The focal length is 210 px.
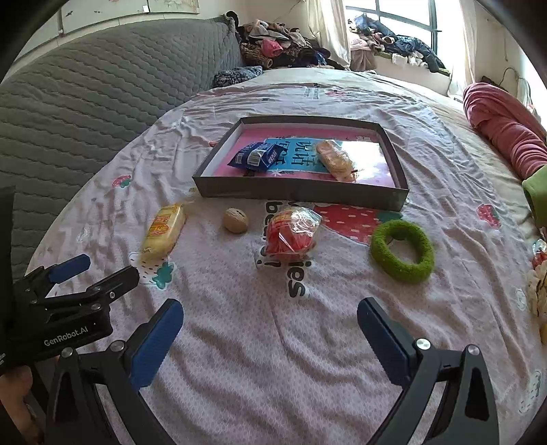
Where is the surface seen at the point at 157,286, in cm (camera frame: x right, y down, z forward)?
(-12.9, 5.3, 20.8)

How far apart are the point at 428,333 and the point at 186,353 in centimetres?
22.4

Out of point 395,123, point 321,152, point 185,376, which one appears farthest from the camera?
point 395,123

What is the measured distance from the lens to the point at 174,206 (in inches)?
10.46

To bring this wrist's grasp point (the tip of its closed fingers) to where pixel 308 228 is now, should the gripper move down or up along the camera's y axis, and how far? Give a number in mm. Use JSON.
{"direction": "up", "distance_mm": 46}

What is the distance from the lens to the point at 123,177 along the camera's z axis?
0.38 m

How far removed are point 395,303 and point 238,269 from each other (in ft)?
0.53

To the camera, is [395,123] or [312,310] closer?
[312,310]

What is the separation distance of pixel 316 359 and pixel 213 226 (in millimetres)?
199

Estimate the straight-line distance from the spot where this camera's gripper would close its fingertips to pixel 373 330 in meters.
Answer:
0.07

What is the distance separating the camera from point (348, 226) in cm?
23.9

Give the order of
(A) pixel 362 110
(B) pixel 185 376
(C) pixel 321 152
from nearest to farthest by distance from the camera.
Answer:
(B) pixel 185 376
(C) pixel 321 152
(A) pixel 362 110

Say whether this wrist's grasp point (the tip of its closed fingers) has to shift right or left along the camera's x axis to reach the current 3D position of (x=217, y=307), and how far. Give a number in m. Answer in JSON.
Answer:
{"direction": "left", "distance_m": 0.053}

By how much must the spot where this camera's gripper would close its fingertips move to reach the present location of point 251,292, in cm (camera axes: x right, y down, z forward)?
(-2.1, 1.4, 6.8)

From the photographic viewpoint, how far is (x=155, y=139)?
0.50 m

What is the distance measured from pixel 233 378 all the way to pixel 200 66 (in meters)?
1.34

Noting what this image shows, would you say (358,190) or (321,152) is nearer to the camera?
(358,190)

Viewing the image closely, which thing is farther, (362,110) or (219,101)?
(219,101)

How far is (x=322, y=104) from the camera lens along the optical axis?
1.576ft

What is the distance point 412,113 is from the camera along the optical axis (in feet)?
1.48

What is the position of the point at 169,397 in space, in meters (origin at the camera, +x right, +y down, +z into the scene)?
(-0.089, 0.139, 0.129)

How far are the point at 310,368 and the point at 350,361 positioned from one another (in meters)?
0.03

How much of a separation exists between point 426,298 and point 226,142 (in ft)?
1.33

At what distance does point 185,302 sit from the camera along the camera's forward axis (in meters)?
0.20

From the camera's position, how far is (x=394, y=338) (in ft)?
0.23

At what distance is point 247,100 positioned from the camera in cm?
57.8

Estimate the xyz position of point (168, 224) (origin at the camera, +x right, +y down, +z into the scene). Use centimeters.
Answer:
(-13.2, -1.9, 24.4)
